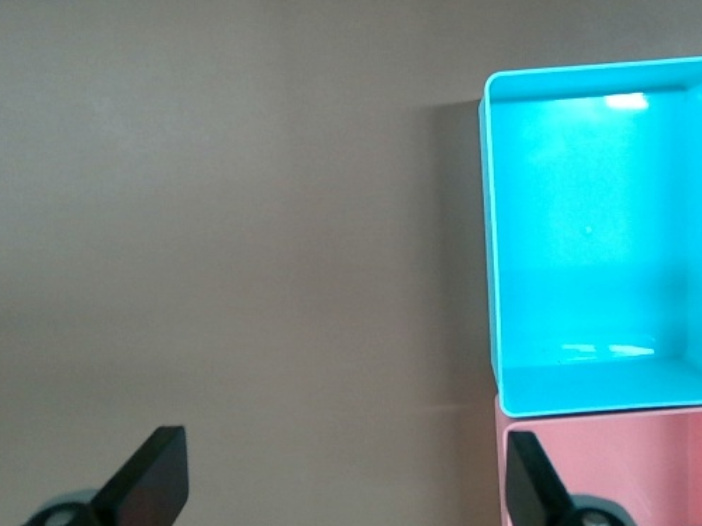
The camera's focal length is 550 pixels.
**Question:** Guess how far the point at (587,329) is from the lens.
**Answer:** 58.6 cm

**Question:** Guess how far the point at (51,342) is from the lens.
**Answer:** 63.5 cm

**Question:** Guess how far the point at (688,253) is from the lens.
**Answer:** 56.2 cm

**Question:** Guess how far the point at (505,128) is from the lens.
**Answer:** 56.2 cm

